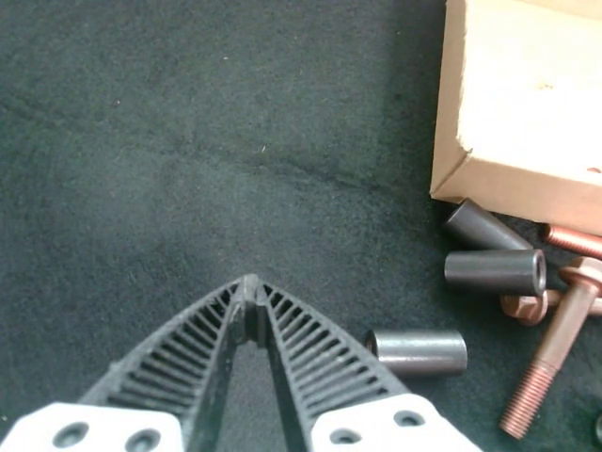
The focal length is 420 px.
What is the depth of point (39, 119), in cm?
23.4
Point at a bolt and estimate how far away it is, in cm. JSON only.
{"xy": [550, 363], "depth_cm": 17.3}
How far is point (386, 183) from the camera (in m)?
0.222
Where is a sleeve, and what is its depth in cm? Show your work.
Pixel: (416, 350)
Endpoints: (416, 331), (416, 375)
Size in the image = 375 − 331 = 44 px
Actual size ≈ 1.8 cm
Depth = focal length × actual size ÷ size in the image = 420 × 1.8 ÷ 44 = 17.2 cm
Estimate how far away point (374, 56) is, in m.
0.259
